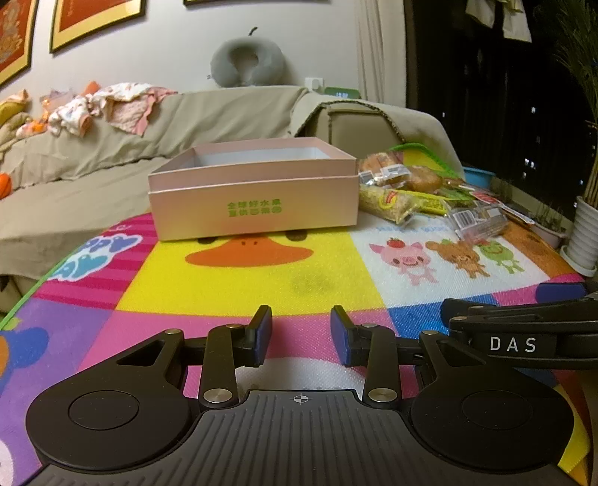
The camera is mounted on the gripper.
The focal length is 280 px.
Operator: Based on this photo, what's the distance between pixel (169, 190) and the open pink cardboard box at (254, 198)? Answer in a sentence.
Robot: The estimated distance from the open pink cardboard box at (254, 198) to pixel (169, 190) is 0.080 metres.
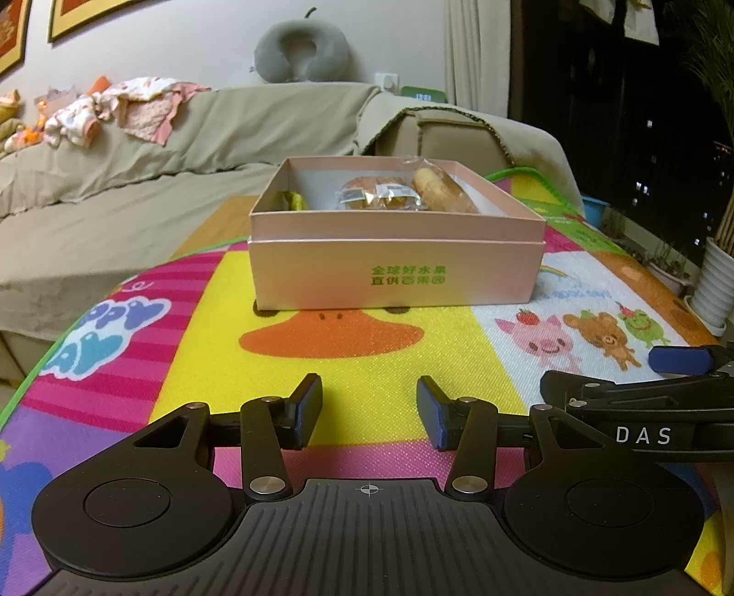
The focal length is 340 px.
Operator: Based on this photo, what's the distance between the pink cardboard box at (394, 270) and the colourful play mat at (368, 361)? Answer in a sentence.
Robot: The estimated distance from the colourful play mat at (368, 361) to the pink cardboard box at (394, 270) is 0.061 metres.
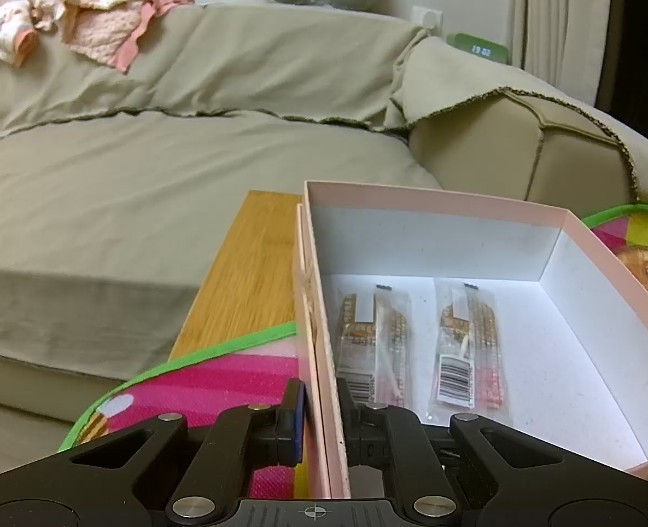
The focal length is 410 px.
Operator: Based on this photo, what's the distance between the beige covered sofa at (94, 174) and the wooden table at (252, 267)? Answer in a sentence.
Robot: The estimated distance from the wooden table at (252, 267) to the beige covered sofa at (94, 174) is 0.424 metres.
